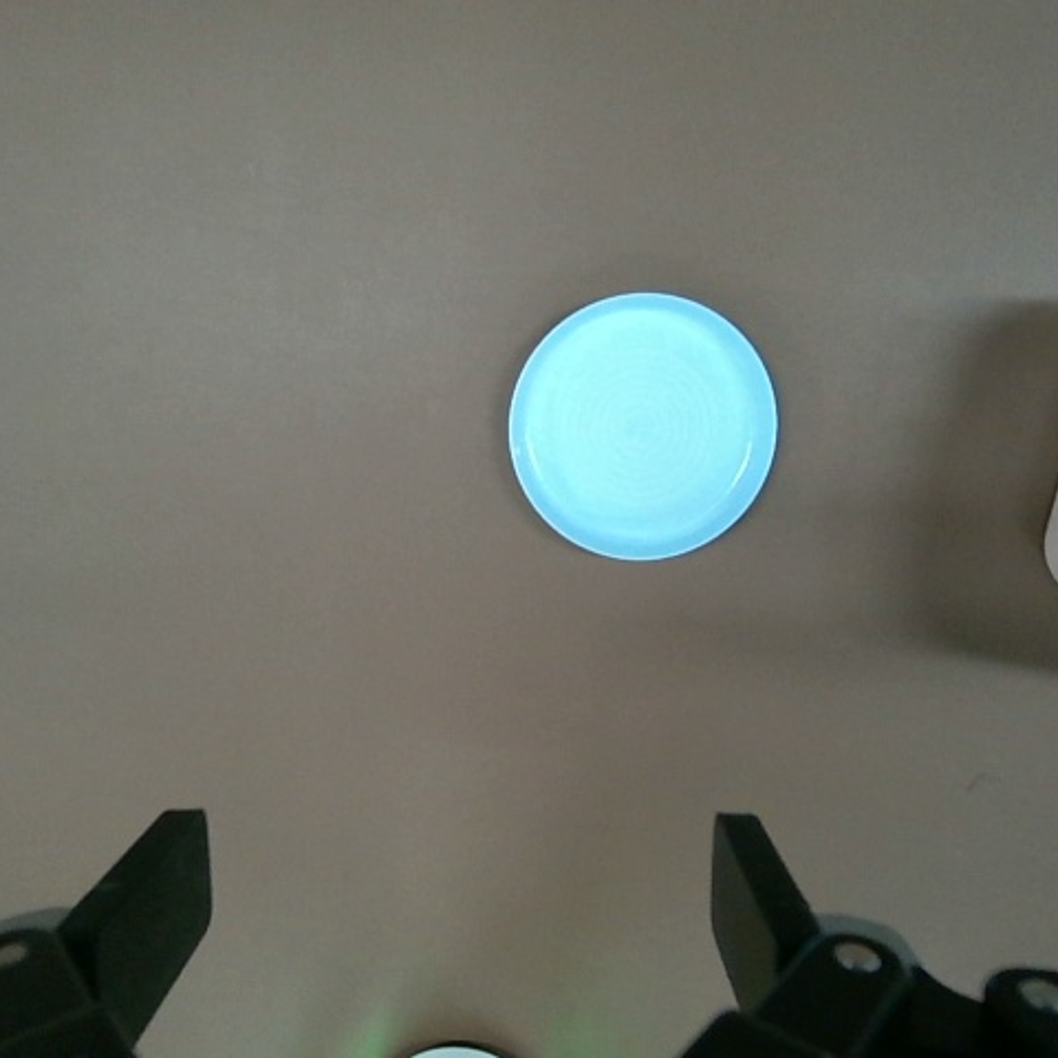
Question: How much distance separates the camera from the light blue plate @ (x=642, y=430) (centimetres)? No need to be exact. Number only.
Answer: 61

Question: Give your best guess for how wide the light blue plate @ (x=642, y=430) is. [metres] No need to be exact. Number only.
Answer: 0.19

